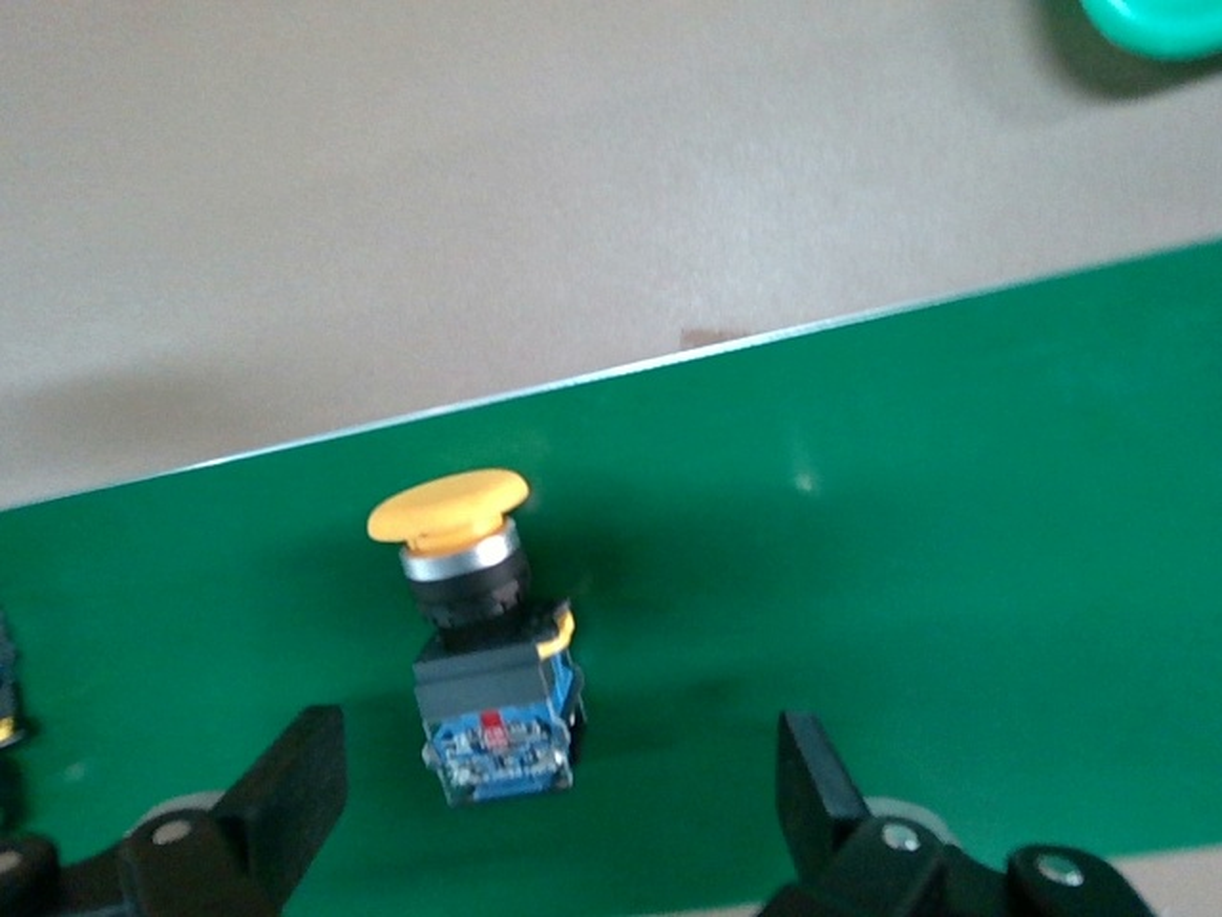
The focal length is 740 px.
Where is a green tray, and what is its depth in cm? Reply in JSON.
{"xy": [923, 526], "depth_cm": 18.5}
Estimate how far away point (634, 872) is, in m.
0.20
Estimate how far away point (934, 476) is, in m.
0.18
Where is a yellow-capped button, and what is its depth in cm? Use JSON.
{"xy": [440, 516], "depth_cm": 17.1}
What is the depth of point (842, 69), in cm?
24.3
